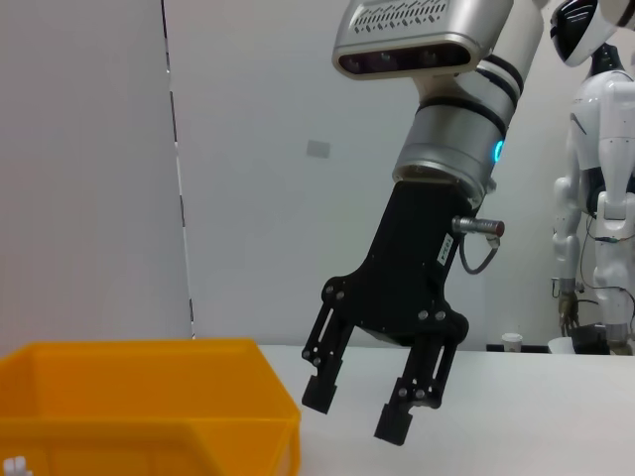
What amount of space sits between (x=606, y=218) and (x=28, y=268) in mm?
1621

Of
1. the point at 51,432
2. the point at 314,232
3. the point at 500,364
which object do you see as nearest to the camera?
the point at 51,432

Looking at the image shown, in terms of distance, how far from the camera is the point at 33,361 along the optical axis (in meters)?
0.47

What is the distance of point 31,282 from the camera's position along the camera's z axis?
548 millimetres

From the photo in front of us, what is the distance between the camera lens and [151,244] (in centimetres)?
74.6

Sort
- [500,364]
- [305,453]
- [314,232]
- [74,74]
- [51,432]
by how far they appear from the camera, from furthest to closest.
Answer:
[314,232], [500,364], [74,74], [305,453], [51,432]

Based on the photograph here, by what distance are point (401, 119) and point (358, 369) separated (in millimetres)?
309

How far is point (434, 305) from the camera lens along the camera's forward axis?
347mm

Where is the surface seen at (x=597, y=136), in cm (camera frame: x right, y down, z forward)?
(86.8, -31.7, 184.7)

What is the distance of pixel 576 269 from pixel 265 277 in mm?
1777

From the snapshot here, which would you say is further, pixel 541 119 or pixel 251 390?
pixel 541 119

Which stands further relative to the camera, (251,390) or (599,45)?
(599,45)

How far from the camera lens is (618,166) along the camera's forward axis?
1.71m

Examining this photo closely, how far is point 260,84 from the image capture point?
2.548 ft

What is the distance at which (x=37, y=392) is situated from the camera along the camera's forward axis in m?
0.47

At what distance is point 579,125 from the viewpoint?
1.91 meters

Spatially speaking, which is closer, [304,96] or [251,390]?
[251,390]

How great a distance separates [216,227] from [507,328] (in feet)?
6.64

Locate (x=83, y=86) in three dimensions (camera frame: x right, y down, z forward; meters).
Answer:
(-0.235, -0.160, 0.632)

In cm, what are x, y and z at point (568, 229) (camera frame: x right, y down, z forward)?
(94.1, -4.2, 223.1)

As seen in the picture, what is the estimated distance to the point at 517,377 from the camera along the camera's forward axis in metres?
0.66

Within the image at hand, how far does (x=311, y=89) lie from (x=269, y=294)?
0.902 ft

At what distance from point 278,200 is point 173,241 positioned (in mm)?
149
